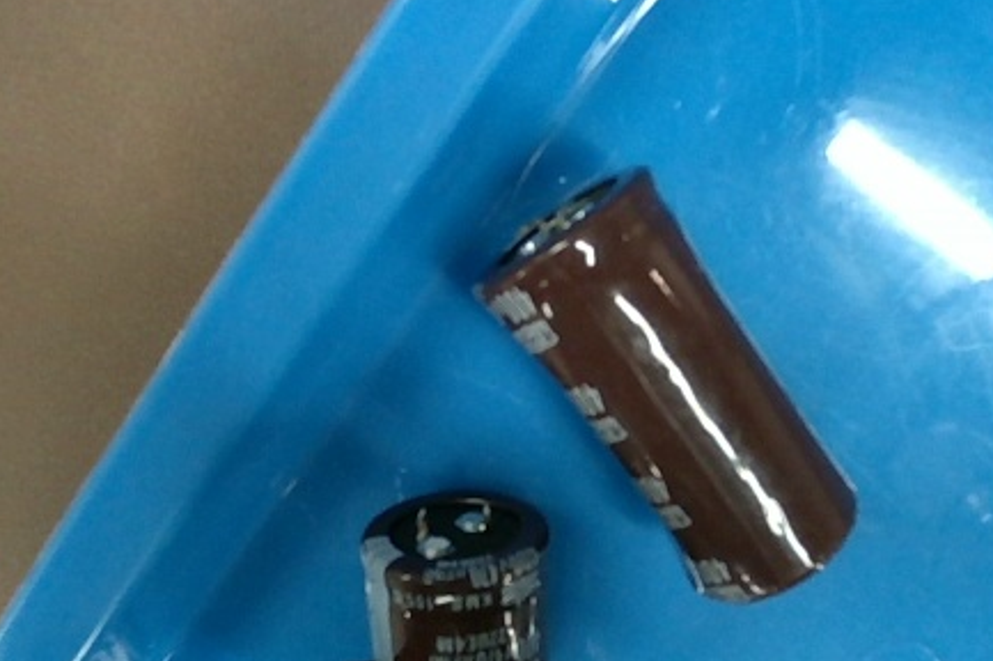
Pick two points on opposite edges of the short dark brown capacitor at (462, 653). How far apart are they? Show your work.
Real span: about 2.6 cm
Opposite edges: (374, 655), (541, 652)
Span in pixels = sqrt((541 - 374)^2 + (655 - 652)^2) = 167 px
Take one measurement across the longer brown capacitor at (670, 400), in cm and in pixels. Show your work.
Real span: about 2.4 cm
Opposite edges: (605, 443), (753, 347)
Span in pixels = sqrt((753 - 605)^2 + (443 - 347)^2) = 176 px
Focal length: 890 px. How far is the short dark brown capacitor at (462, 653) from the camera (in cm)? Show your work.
Depth = focal length * real span / span in pixels = 890 * 2.6 / 167 = 13.9 cm
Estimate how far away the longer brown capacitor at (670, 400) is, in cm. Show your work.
Depth = focal length * real span / span in pixels = 890 * 2.4 / 176 = 12.1 cm
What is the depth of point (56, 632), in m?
0.131
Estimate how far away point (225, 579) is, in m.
0.160
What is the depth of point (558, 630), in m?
0.164
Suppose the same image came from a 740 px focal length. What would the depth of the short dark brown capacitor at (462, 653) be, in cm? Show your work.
Depth = focal length * real span / span in pixels = 740 * 2.6 / 167 = 11.5 cm
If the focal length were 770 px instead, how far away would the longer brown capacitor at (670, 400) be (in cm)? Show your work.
Depth = focal length * real span / span in pixels = 770 * 2.4 / 176 = 10.5 cm
